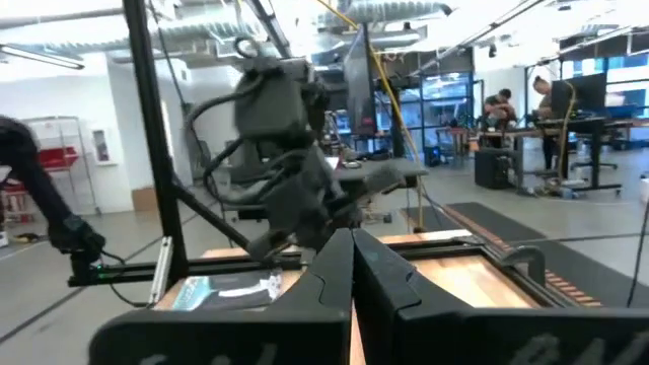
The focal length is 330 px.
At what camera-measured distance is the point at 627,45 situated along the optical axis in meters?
4.868

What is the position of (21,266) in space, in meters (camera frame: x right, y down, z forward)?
(-3.033, 0.827, 3.291)

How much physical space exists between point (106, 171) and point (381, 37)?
15.612ft

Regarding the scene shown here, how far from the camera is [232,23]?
4285mm

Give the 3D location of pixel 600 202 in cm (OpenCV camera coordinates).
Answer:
(320.9, 20.3, 372.5)

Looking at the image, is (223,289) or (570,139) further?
(570,139)

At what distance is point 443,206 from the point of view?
4.114m

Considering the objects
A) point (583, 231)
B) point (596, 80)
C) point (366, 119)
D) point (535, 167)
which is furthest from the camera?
point (535, 167)

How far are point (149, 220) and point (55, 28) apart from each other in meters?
2.706

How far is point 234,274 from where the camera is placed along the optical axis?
767 mm

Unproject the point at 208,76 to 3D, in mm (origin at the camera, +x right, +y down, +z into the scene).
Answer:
(-1807, -1728, 5232)

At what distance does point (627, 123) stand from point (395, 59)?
3424 millimetres

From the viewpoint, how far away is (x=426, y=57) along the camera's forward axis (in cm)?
538.7

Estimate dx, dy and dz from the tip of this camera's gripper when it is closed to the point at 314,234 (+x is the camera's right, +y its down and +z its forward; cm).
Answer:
(-1.7, 3.3, 22.7)

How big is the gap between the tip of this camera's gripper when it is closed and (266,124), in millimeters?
202

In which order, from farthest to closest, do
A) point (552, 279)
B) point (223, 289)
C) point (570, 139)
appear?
point (570, 139), point (552, 279), point (223, 289)

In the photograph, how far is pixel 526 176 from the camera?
15.073 feet

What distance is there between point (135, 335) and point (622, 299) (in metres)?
2.656

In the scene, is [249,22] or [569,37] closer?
[249,22]

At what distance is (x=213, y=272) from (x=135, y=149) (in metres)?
5.142

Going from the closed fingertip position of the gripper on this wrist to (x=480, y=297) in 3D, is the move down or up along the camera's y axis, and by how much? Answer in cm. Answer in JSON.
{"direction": "down", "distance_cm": 18.8}

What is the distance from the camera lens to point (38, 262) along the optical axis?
3355 mm

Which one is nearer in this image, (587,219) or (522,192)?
(587,219)

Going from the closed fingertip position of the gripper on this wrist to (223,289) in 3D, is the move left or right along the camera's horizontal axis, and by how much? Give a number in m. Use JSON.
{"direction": "left", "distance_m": 0.218}

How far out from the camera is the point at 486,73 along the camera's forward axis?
17.309 ft

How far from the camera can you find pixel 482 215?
11.903 feet

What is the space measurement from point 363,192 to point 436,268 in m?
0.488
